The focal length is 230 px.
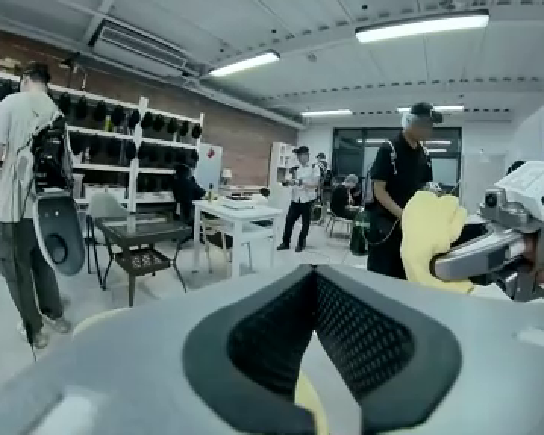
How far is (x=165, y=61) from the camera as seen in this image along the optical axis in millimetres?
2782

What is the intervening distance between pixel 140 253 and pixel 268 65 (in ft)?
10.964

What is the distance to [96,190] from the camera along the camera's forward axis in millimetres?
2795

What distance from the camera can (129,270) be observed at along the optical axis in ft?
5.651

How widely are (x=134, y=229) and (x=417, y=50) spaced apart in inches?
148.73

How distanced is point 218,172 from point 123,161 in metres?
1.747

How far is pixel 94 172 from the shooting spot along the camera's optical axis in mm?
2769

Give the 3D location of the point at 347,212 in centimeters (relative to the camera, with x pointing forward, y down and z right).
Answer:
(378.8, -4.6, 127.3)

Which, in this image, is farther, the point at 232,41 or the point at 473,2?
the point at 232,41

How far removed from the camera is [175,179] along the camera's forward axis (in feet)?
10.443

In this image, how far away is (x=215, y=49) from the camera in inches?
113.88

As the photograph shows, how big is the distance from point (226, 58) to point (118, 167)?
2.356 m

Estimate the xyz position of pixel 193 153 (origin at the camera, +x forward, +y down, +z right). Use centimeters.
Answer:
(368.4, -100.8, -133.3)

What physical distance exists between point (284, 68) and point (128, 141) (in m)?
2.724

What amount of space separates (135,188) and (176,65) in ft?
6.345

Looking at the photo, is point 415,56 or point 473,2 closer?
point 473,2

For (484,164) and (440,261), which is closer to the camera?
(440,261)

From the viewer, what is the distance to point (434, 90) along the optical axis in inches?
117.06

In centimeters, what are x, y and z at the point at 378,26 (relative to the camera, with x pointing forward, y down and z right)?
(144.3, -168.2, 92.6)

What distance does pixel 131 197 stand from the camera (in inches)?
120.48

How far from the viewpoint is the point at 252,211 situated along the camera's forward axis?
234.2cm

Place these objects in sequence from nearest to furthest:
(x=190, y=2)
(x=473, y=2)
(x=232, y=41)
(x=473, y=2) < (x=190, y=2) < (x=232, y=41)

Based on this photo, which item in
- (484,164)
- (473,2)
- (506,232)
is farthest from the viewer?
(484,164)
